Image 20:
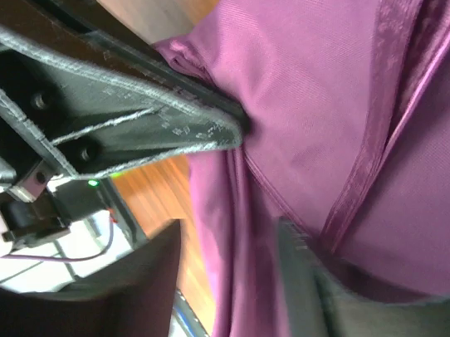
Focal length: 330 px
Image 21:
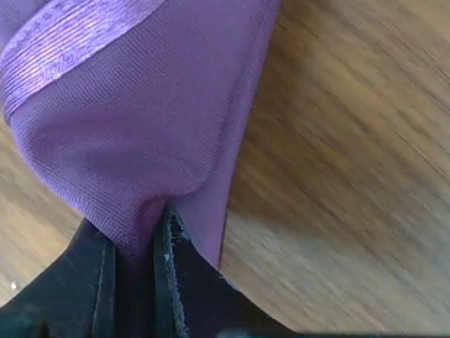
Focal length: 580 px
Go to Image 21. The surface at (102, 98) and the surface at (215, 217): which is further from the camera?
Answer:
the surface at (215, 217)
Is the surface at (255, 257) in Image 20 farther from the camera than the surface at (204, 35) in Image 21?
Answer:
yes
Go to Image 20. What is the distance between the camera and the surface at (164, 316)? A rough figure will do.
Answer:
around 10 cm
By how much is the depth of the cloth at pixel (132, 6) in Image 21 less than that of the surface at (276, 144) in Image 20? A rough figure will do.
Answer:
4 cm
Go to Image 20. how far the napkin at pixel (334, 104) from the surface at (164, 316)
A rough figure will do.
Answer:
around 9 cm
